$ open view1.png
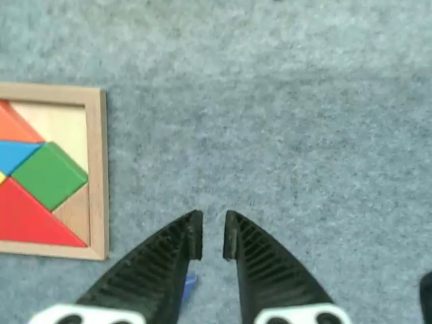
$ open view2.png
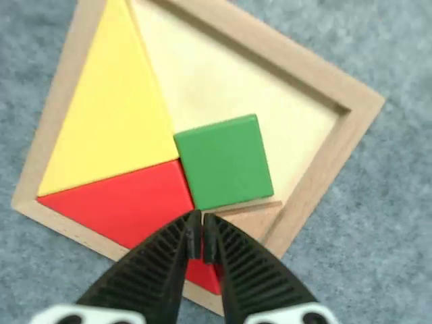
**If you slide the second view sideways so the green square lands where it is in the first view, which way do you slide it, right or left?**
Left.

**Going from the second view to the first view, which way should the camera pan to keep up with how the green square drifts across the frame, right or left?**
Left.

